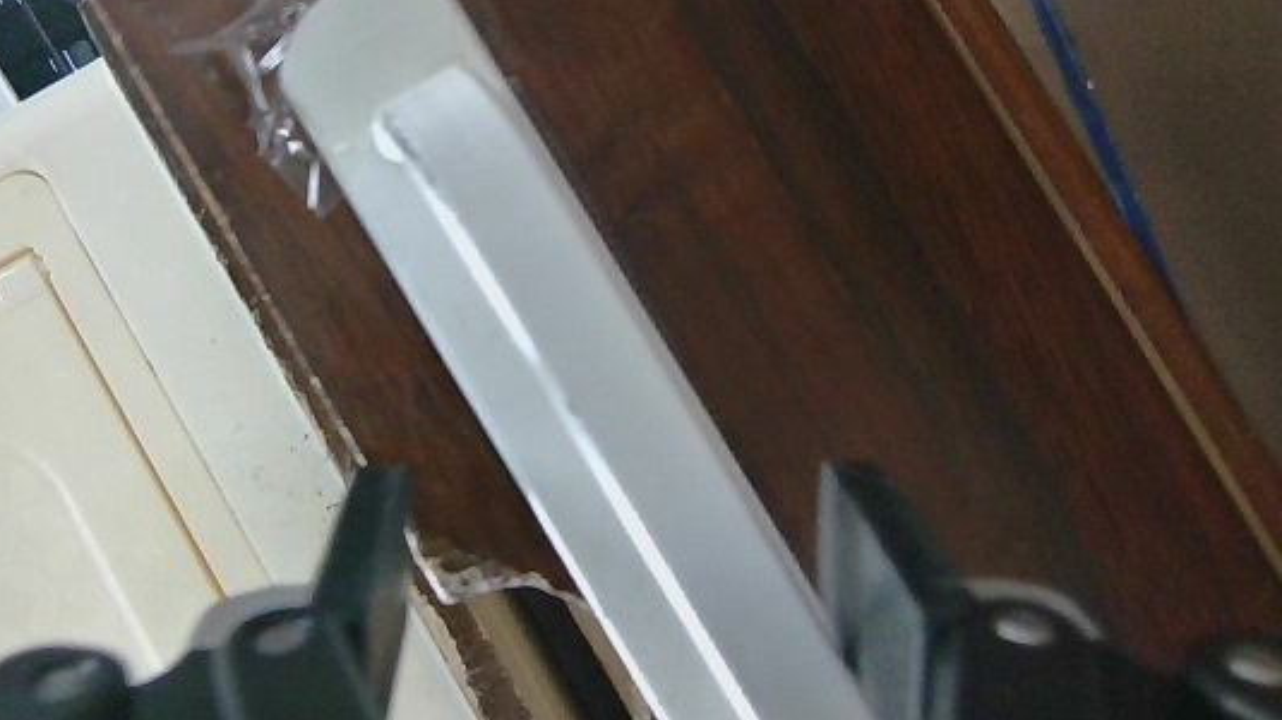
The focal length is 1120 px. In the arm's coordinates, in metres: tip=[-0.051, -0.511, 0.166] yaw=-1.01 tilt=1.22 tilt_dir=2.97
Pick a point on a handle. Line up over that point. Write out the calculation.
Handle: at (565, 368)
Where the gripper would land: (614, 491)
Error right in the picture ~ -0.009 m
Error up in the picture ~ 0.026 m
Picture right, in the arm's axes = (cos(yaw), sin(yaw)) = (cos(-1.01), sin(-1.01)) = (0.532, -0.847)
Picture up, in the arm's axes = (-sin(yaw), cos(yaw)) = (0.847, 0.532)
Move = error right * picture right + error up * picture up = -0.009 * (0.532, -0.847) + 0.026 * (0.847, 0.532) = (0.017, 0.021) m
Goal = tip + move = (-0.051, -0.511) + (0.017, 0.021) = (-0.034, -0.490) m
Distance to move = sqrt(0.017**2 + 0.021**2) = 0.027 m
Lined up already (within 0.02 m)? 0.027 >= 0.02, so no
